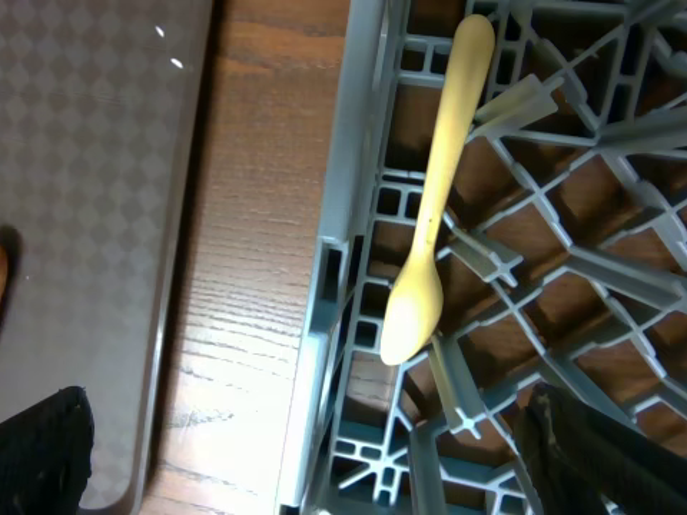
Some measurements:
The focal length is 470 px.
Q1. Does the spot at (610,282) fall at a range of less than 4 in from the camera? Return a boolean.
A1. false

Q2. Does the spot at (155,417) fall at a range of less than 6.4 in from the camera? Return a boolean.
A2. false

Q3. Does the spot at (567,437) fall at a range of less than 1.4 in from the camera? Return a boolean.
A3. false

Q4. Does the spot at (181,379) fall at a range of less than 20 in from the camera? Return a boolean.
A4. true

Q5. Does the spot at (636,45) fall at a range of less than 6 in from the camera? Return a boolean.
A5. false

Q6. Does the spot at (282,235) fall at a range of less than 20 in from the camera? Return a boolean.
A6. true

